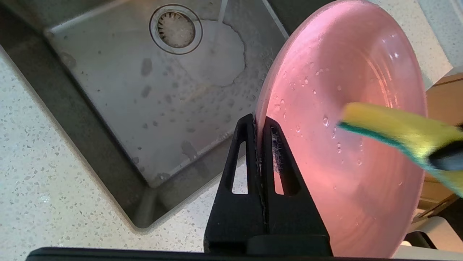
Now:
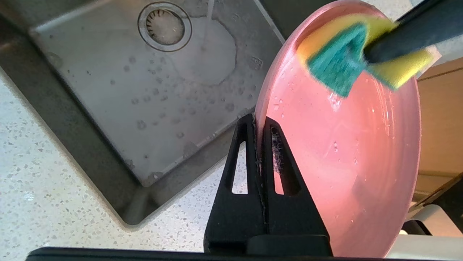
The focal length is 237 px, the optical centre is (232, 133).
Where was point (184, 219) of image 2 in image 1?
[192, 224]
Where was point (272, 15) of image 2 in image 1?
[283, 19]
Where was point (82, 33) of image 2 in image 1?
[95, 34]
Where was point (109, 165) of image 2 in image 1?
[119, 167]
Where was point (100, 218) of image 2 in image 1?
[112, 221]
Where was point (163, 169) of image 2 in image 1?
[170, 171]
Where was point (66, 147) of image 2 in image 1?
[80, 151]
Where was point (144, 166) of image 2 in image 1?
[152, 167]
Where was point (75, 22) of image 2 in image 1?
[88, 23]
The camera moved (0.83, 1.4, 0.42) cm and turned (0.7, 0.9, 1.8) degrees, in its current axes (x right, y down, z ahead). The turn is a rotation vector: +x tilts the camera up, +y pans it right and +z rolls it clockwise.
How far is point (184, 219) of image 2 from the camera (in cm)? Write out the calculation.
Same point in image 1: (192, 224)
Lens distortion: small
Corrected for the turn = (192, 224) rotated by (-0.7, -0.9, -1.8) degrees = (191, 229)
Disparity in y = 229 - 219 = 10 px
Pixels from centre = 229 - 133 = 96 px
Depth = (focal length * move down - pixels from centre * move ahead) / disparity = (237 * 1.4 - 96 * 0.42) / 10 = (331.8 - 40.32) / 10 = 291.48 / 10 = 29.1 cm
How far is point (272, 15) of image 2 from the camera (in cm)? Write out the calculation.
Same point in image 1: (283, 19)
Lens distortion: small
Corrected for the turn = (283, 19) rotated by (-0.7, -0.9, -1.8) degrees = (275, 21)
Disparity in y = 21 - 15 = 6 px, too small to triangulate
Estimated depth: about 59.9 cm
